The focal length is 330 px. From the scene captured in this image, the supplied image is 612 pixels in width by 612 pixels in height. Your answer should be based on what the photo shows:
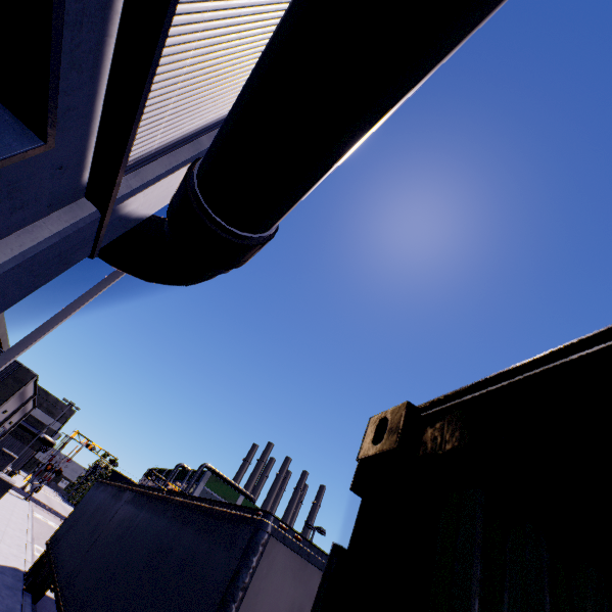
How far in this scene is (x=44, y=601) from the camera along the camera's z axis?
469 inches

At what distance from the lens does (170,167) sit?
411 centimetres

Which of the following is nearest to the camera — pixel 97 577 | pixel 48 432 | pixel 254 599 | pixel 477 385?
pixel 477 385

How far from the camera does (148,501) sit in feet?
26.9

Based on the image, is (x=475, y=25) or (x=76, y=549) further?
(x=76, y=549)

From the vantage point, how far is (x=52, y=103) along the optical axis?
6.69 ft

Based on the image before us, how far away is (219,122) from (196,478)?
64.8 meters

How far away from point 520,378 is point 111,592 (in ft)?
28.3

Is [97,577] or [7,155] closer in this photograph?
[7,155]

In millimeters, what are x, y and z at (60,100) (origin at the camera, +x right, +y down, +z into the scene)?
(-1594, -1332, 2141)

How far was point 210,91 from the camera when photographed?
12.3ft

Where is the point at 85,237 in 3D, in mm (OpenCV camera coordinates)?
(-2388, -735, 3536)

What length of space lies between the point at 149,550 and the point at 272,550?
11.5ft

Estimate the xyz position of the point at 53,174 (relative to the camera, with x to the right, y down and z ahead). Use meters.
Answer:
(-2.05, -1.07, 2.66)

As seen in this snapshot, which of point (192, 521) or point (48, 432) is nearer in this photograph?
point (192, 521)

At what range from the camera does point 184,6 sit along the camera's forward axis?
7.81 feet

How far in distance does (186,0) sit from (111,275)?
6.26 m

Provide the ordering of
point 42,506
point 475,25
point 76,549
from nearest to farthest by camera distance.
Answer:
point 475,25 < point 76,549 < point 42,506

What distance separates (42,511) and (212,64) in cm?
5275

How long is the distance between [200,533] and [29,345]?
4581 millimetres

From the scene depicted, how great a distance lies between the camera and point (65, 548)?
10666 mm

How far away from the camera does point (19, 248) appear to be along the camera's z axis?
2.84 meters

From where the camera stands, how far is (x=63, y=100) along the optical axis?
2.16 metres
